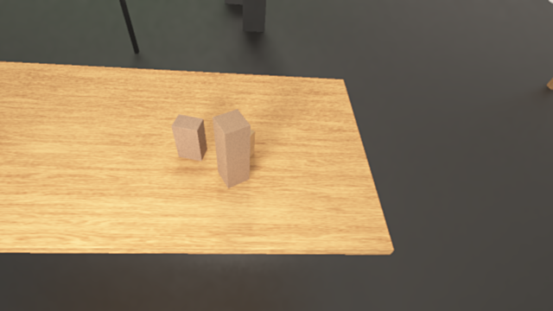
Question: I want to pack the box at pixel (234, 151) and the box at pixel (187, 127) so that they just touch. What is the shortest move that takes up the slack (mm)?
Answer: 63 mm

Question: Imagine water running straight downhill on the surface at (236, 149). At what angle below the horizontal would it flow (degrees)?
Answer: 90°

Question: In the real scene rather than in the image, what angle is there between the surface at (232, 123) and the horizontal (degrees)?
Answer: 0°

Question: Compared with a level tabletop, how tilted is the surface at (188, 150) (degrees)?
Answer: 90°

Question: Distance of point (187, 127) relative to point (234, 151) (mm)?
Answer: 159 mm

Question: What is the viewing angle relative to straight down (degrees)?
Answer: 42°

